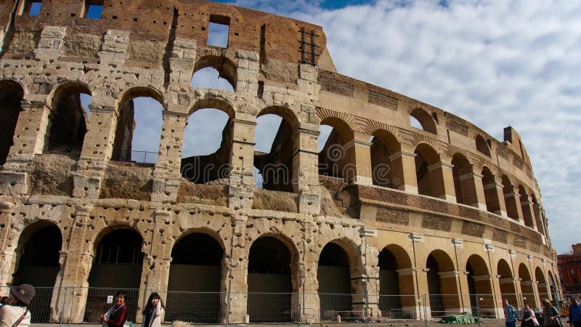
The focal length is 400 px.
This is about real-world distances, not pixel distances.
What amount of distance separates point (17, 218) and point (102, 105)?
401 centimetres

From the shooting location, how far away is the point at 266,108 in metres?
14.1

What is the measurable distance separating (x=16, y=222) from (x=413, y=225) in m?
12.8

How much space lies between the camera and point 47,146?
12.5 meters

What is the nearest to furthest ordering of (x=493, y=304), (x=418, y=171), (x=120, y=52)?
(x=120, y=52)
(x=493, y=304)
(x=418, y=171)

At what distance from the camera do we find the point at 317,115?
1458cm

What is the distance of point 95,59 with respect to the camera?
13180 millimetres

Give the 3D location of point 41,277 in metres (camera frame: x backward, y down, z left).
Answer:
(-12.09, 3.48, 7.57)

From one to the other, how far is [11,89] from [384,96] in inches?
534

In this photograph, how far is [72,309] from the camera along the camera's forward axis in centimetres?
1034

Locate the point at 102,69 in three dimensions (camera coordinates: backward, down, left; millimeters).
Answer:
(-13031, -3084, 6181)

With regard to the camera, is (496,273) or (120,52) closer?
(120,52)

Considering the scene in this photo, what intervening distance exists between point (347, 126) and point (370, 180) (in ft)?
7.36

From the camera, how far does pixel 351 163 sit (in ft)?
48.4

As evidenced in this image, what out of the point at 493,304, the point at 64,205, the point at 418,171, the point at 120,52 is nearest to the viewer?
the point at 64,205

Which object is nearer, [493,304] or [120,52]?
[120,52]

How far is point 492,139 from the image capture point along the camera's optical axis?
20.5m

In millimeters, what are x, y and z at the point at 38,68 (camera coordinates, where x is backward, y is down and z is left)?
(-12797, -3052, 8128)

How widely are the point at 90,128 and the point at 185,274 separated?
17.8 feet

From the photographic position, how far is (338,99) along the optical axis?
50.3 ft

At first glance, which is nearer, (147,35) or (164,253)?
(164,253)

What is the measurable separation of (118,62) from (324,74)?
7382 millimetres

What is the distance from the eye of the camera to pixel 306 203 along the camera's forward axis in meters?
13.1
